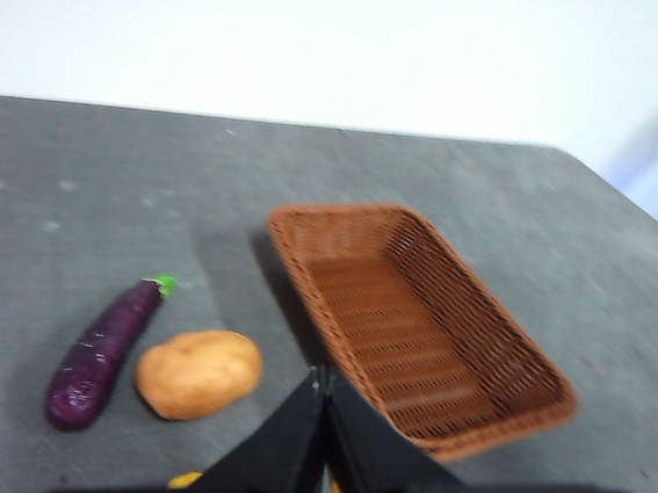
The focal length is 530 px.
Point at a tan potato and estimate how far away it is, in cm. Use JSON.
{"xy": [190, 376], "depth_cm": 35.9}
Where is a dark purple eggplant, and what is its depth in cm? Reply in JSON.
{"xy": [85, 377], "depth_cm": 35.1}
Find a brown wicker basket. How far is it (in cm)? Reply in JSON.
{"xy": [414, 330], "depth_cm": 53.1}
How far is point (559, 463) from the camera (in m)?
0.46
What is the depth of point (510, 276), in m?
0.67
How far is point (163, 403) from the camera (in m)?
0.36
